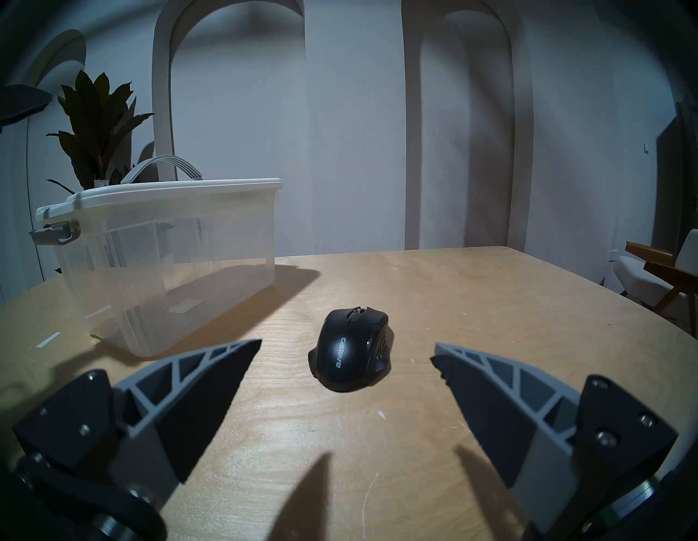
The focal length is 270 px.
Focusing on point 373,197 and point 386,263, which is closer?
point 386,263

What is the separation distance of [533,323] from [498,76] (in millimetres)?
1950

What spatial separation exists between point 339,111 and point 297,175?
0.424 meters

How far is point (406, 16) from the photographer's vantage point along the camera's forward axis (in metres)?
1.354

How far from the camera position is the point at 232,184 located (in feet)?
0.986

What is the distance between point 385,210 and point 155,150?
127.2 centimetres

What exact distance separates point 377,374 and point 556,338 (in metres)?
0.205

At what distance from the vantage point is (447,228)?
1.735m

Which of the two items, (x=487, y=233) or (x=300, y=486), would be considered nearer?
(x=300, y=486)

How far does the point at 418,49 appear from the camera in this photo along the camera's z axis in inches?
55.92

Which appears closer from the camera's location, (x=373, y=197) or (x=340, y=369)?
(x=340, y=369)

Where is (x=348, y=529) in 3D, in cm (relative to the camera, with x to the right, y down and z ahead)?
(0.1, 13.2, 11.3)

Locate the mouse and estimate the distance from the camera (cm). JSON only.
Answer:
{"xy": [349, 349], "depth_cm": 22.3}

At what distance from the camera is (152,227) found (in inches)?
8.93

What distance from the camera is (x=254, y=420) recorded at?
185mm

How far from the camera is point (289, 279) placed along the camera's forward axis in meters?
0.473

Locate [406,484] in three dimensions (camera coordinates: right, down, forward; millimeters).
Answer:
(35, 124, 136)

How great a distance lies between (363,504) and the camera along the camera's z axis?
4.95 inches
